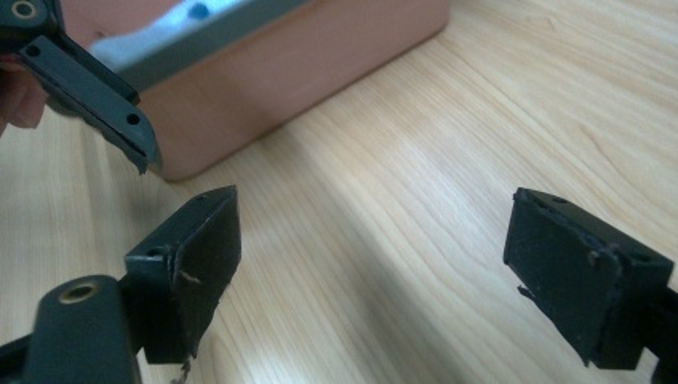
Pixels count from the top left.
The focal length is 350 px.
Input: quick check: the spot at pixel <291, 367> or the spot at pixel <247, 172> closer to cam? Answer in a sentence.
Output: Out of the spot at pixel <291, 367> and the spot at pixel <247, 172>, closest to the camera is the spot at pixel <291, 367>.
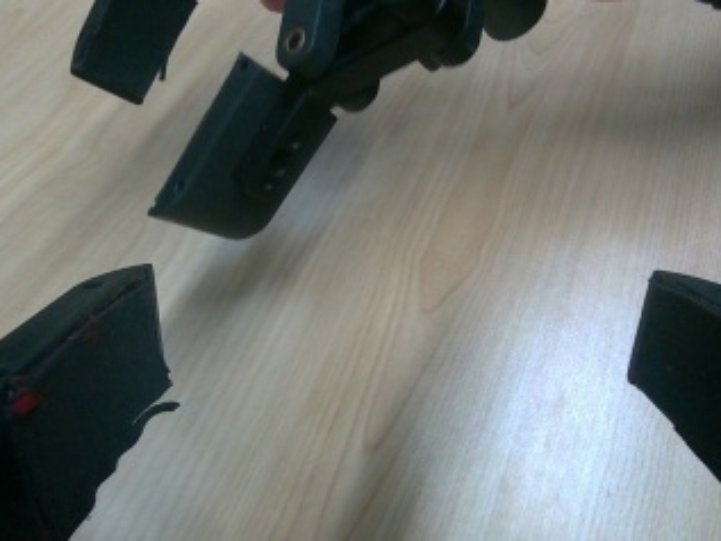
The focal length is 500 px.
Input: quick check: the spot at pixel <603, 135> or the spot at pixel <3, 223> closer to cam? Answer in a sentence.
Output: Out of the spot at pixel <603, 135> and the spot at pixel <3, 223>, closest to the camera is the spot at pixel <3, 223>.
